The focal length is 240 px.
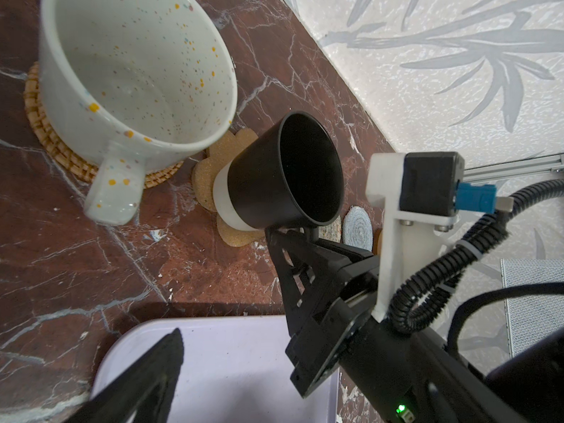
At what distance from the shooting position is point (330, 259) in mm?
158

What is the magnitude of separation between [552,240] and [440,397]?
2.681 ft

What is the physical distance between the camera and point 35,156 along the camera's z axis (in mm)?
167

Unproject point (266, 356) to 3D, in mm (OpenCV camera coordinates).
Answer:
(-17, 158, 282)

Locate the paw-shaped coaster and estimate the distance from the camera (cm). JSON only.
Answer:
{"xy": [203, 182], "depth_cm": 24.1}

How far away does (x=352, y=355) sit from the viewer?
14.1 cm

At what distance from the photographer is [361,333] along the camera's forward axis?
0.139 metres

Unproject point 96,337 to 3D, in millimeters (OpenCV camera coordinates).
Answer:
(-133, 85, 181)

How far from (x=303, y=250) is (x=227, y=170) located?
0.101 metres

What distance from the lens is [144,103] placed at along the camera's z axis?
205 millimetres

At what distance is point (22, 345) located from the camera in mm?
157

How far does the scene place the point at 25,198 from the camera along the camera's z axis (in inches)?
6.39

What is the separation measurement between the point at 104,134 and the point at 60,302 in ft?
0.400

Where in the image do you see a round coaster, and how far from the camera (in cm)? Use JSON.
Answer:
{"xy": [46, 138], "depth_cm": 16.8}

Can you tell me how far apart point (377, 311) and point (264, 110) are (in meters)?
0.264

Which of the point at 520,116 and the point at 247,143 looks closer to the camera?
the point at 247,143

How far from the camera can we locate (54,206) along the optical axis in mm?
171

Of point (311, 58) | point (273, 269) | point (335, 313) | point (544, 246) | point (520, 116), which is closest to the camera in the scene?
point (335, 313)

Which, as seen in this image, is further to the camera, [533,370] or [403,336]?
[403,336]
